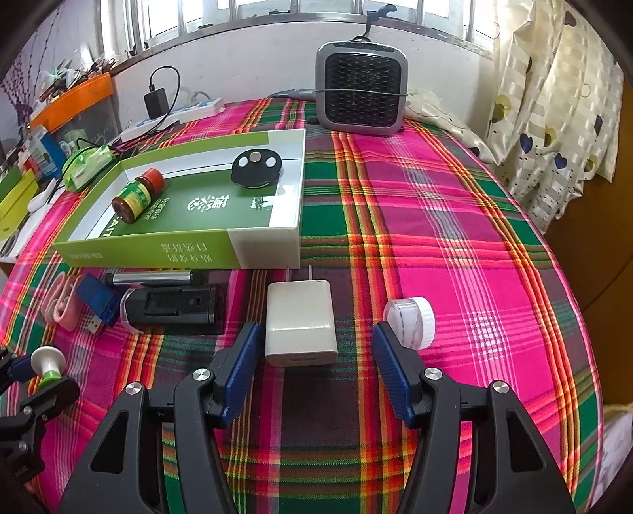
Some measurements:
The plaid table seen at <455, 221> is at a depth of 18 cm.
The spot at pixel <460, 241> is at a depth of 17 cm.
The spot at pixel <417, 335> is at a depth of 10 cm.
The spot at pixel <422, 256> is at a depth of 16 cm.
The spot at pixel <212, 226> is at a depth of 18 cm.
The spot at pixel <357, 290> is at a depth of 14 cm.
